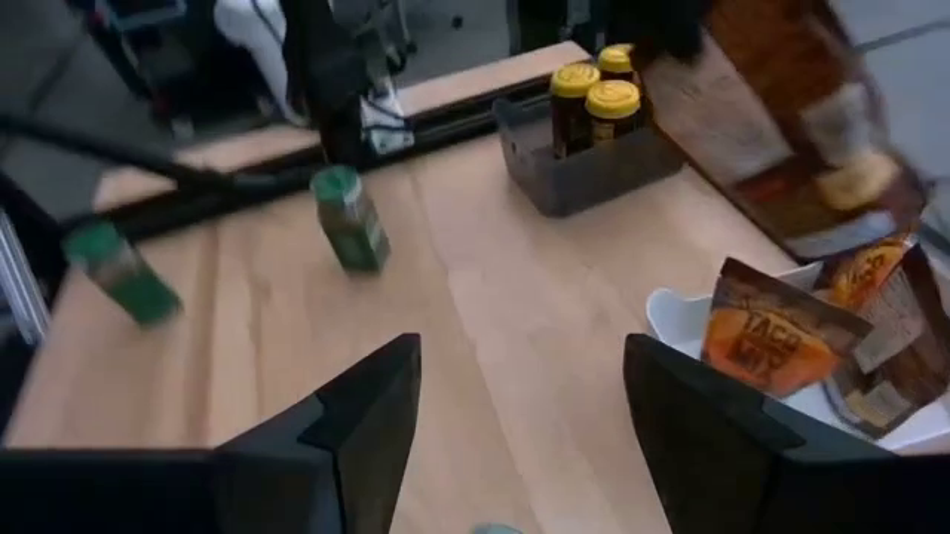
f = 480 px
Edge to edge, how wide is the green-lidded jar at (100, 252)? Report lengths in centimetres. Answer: ~4.5 centimetres
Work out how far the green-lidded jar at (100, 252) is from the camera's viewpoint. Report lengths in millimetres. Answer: ~419 millimetres
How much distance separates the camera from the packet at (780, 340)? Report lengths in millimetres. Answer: ~294 millimetres
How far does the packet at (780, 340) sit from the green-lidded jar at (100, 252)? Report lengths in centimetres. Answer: ~53.6 centimetres
